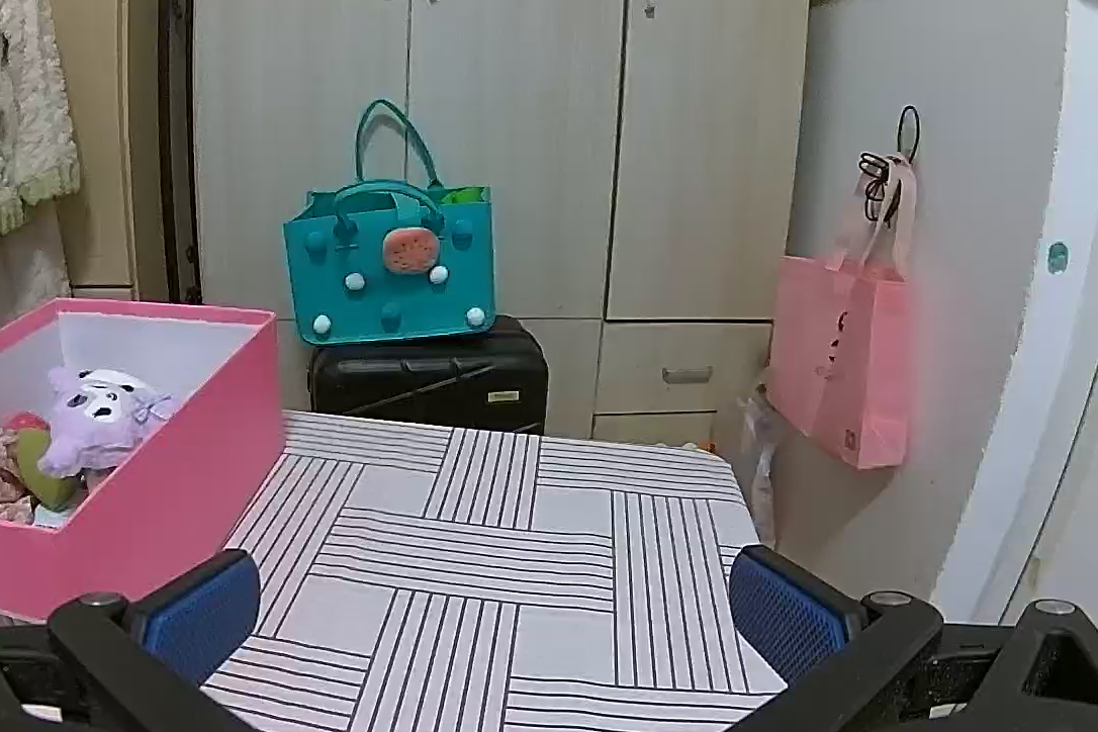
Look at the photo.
Vertical direction of the box at column 181, row 490 from the pink bag at column 838, row 363 in the frame: down
The pink bag at column 838, row 363 lies, in relation to the teal bag at column 383, row 258, on the right side of it in the image.
Along the image's vertical axis, the box at column 181, row 490 is displaced from the teal bag at column 383, row 258 in this direction: down.
Moving the box at column 181, row 490 over to the pink bag at column 838, row 363 requires a horizontal shift in the frame to the right.
Pushing the pink bag at column 838, row 363 to the box at column 181, row 490 moves it, in depth from the camera, closer
Pushing the teal bag at column 383, row 258 to the box at column 181, row 490 moves it, in depth from the camera, closer
